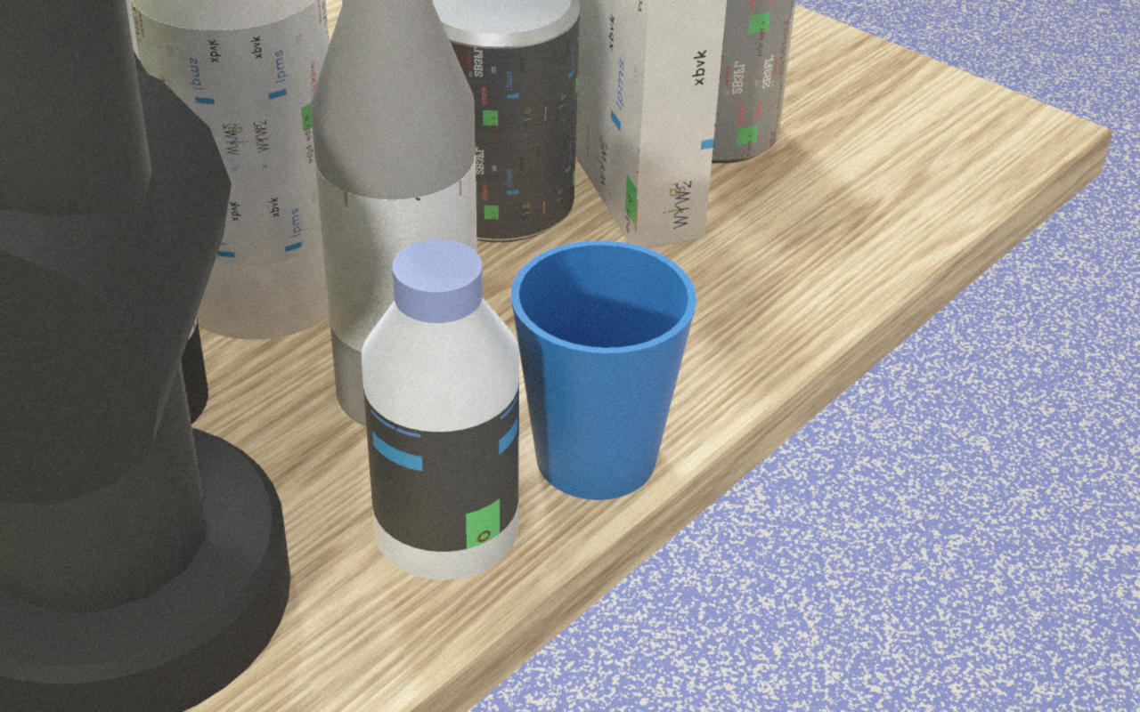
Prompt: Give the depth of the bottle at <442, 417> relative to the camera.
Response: 55.0 centimeters.

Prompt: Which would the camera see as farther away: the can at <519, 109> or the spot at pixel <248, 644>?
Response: The can at <519, 109>.

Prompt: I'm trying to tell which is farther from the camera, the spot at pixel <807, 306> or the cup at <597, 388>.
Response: The spot at pixel <807, 306>.

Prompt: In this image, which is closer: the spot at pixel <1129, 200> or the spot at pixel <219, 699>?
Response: The spot at pixel <219, 699>.

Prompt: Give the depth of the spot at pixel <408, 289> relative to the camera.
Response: 53.4 centimeters.

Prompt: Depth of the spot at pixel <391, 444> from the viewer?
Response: 56.4 centimeters.

